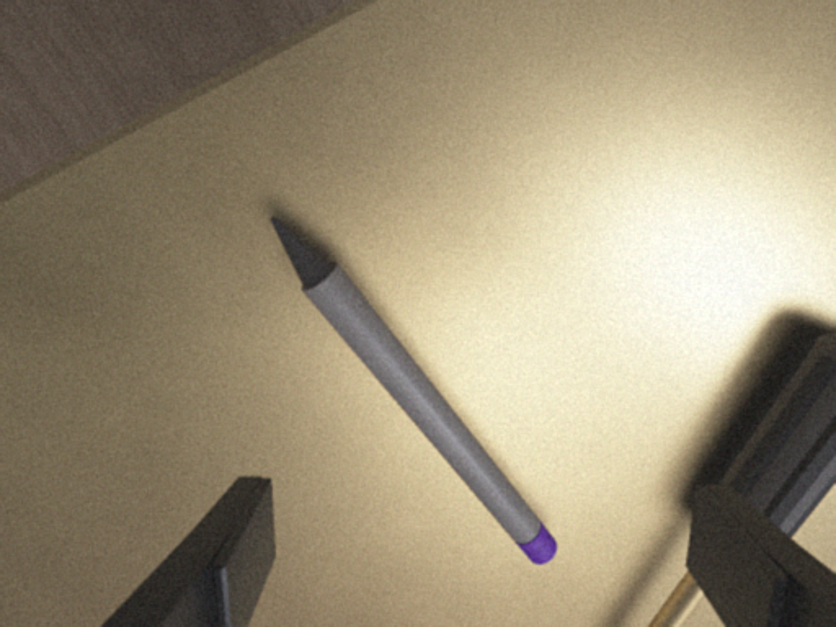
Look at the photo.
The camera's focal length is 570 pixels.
Distance from the fingertips to the screwdriver: 0.101 m.
In tool coordinates, the vertical delta from the gripper's pointing axis to the pen is 0.009 m up.
Lining the jaws up with pixel (833, 245) requires a translation of 0.094 m to the right and 0.043 m up.
With respect to the fingers, the pen is located on the left.
Measured from the fingertips, pixel (291, 425) is 0.067 m away.
